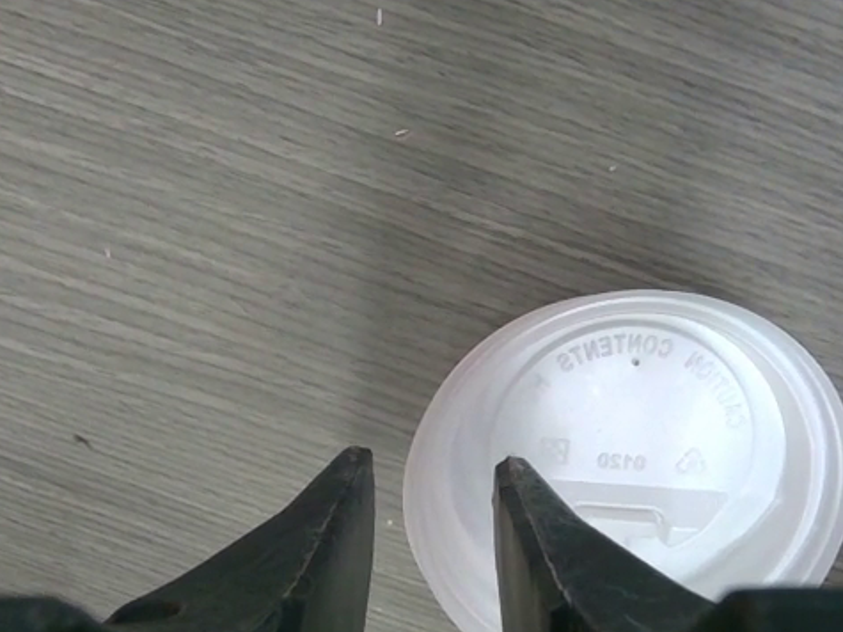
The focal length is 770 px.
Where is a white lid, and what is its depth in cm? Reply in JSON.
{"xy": [646, 389], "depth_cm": 16.4}
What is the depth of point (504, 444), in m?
0.169
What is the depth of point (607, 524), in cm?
17.4
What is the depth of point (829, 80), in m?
0.164
